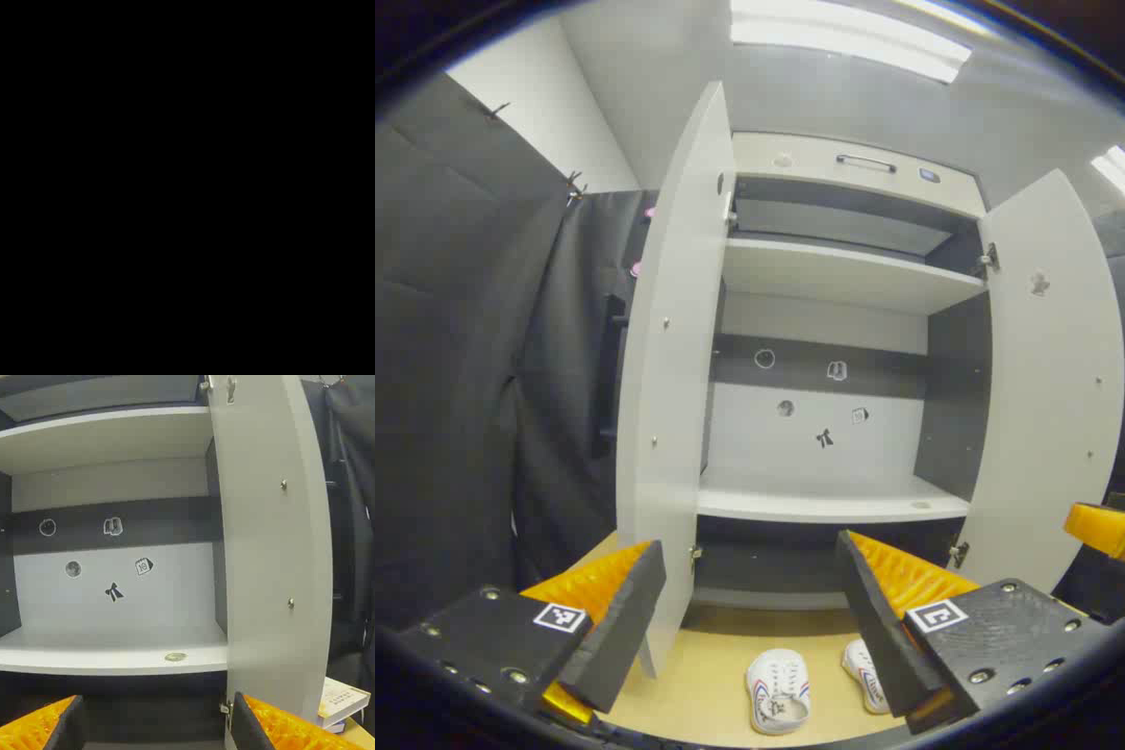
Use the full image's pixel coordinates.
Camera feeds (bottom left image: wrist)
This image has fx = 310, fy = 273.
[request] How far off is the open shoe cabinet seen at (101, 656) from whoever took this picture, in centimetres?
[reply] approx. 46.8 cm
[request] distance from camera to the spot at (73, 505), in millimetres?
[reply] approx. 659 mm
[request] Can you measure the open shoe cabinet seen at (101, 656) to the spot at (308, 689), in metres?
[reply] approx. 0.379 m
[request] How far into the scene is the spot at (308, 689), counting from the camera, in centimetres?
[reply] approx. 17.3 cm
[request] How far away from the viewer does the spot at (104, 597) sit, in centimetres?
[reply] approx. 67.7 cm
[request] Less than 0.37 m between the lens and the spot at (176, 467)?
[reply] no
